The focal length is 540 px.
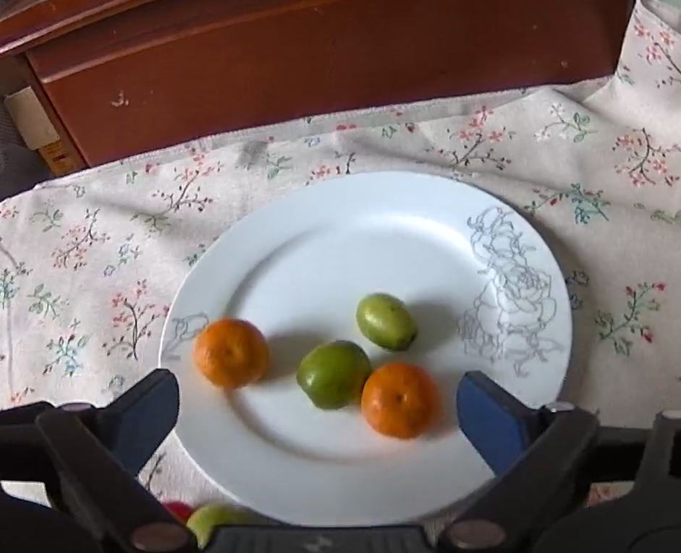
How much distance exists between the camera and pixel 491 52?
0.33 metres

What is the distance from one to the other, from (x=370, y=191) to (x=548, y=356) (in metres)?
0.14

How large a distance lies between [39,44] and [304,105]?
0.655 feet

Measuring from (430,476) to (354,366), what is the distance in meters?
0.06

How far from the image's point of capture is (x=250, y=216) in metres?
0.32

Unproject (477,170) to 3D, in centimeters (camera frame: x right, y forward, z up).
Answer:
(8.4, 31.9, 6.4)

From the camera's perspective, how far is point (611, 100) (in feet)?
1.08

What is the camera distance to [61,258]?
1.194 ft

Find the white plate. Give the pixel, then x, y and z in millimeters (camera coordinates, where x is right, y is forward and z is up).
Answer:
(294, 481), at (-19, 216, -87)

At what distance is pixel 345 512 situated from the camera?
201 millimetres

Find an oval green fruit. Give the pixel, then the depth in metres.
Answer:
[386,320], 0.241 metres

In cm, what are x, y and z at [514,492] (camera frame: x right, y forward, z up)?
(2.4, 6.8, -3.0)

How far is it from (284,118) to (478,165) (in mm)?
142

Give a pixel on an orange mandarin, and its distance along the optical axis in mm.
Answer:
[230,352], 240 mm

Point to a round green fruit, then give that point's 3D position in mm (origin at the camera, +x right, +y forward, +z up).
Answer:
(333, 373), at (-3, 226, -41)

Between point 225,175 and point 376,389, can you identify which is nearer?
point 376,389

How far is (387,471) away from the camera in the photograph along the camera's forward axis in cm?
21.2

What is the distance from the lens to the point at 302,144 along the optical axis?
0.36m

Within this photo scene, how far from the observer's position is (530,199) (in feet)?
0.94

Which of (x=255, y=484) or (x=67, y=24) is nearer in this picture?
(x=255, y=484)

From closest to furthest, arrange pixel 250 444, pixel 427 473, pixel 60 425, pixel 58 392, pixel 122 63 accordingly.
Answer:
1. pixel 60 425
2. pixel 427 473
3. pixel 250 444
4. pixel 58 392
5. pixel 122 63
